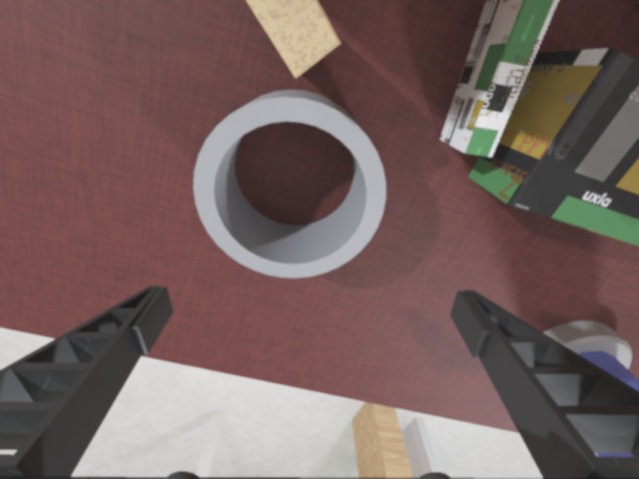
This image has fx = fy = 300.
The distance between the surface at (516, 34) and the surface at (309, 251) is 0.141 m.
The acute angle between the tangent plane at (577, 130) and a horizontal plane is 0 degrees.
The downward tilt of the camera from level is 60 degrees.
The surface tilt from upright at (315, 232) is 0 degrees.
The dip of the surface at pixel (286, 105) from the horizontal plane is 0 degrees.
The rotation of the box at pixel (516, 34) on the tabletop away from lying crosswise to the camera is 81 degrees.
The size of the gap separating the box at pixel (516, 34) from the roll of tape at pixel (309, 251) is 0.044 m.
